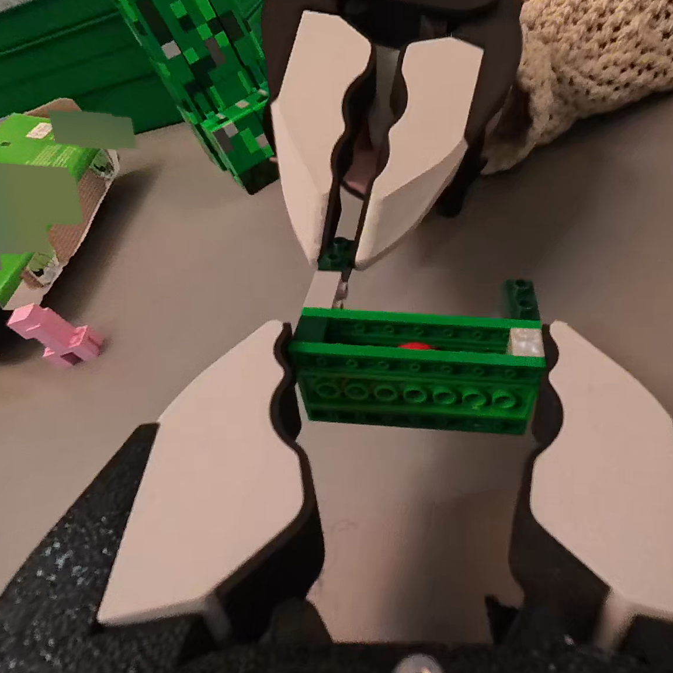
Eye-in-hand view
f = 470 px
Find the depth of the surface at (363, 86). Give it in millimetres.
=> That's 167 mm.
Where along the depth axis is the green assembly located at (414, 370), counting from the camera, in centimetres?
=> 11.7 cm.
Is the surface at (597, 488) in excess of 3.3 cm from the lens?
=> Yep
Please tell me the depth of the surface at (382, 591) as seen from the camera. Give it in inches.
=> Roughly 5.9 in from the viewpoint.
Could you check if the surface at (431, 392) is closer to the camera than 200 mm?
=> Yep
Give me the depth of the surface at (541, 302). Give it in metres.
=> I'd estimate 0.201 m.
